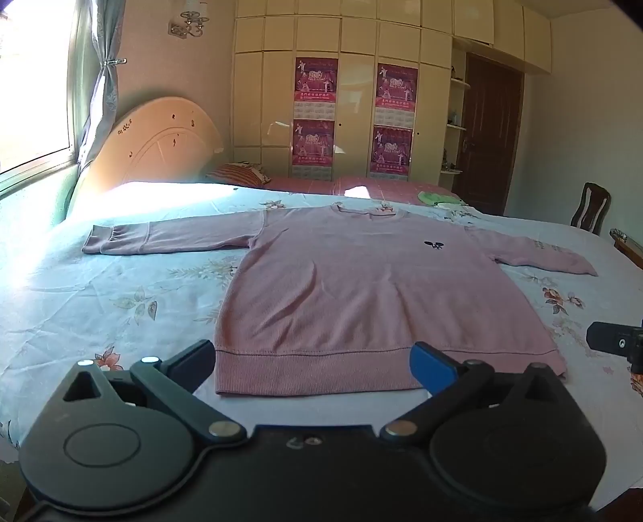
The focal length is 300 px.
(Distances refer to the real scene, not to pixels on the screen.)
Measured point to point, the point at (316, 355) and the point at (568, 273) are 66 cm apart.
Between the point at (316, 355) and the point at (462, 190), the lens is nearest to the point at (316, 355).
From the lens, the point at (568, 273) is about 54 cm away.
